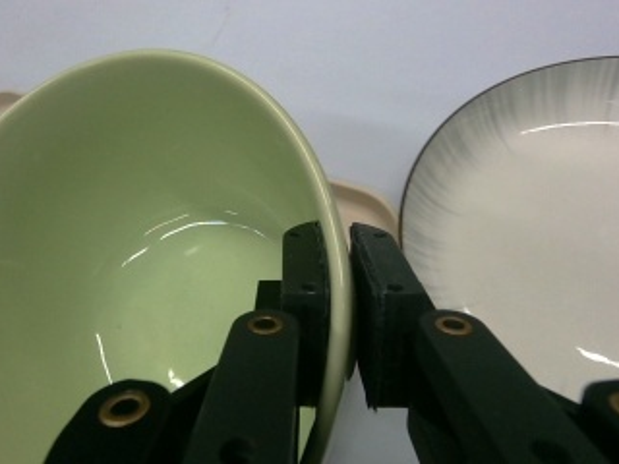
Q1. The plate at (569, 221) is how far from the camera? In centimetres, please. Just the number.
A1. 19.2

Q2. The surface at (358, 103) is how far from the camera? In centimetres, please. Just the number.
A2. 25.7

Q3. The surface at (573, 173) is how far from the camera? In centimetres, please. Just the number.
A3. 20.0

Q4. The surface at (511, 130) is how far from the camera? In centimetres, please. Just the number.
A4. 20.8

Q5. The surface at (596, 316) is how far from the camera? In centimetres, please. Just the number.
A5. 17.3

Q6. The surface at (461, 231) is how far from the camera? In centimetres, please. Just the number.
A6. 19.4

